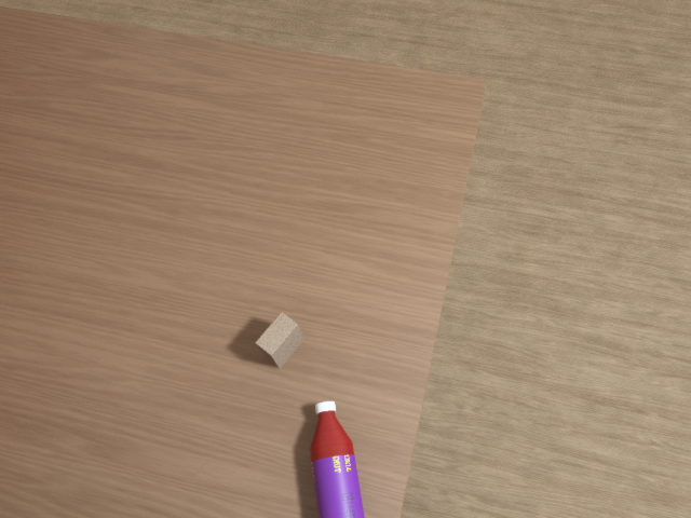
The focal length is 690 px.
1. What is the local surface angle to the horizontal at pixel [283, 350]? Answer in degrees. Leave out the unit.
89
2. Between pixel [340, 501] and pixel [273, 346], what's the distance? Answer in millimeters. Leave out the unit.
240
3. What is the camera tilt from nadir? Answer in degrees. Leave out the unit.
23
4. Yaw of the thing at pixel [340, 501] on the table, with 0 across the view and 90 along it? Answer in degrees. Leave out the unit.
81
